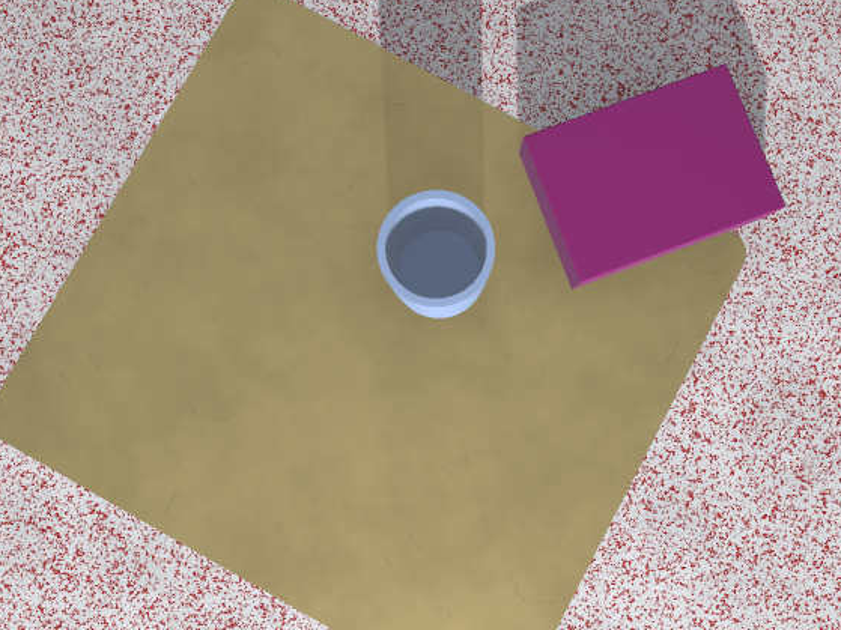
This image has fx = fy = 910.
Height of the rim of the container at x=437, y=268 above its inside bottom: 9 cm
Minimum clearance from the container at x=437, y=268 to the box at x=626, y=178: 4 cm
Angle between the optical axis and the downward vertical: 4°
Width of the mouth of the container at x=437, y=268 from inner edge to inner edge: 5 cm
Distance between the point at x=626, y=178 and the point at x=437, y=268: 12 cm
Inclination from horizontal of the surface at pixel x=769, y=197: 0°
